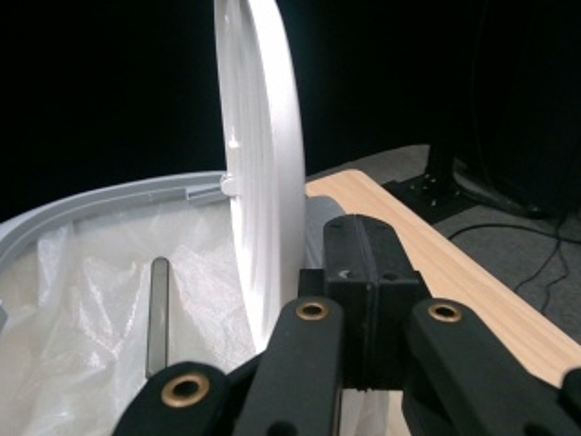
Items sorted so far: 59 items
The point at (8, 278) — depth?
Approx. 222 mm

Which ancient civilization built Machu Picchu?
The Inca

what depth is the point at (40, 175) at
Approx. 964 mm

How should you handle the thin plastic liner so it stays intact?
Gently, without snagging or tearing it.

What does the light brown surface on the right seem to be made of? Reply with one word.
Wood

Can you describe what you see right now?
My black gripper is in front of a bin with an upright white lid and a clear plastic liner, beside a light wooden surface.

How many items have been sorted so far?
So far, 59 items have been sorted.

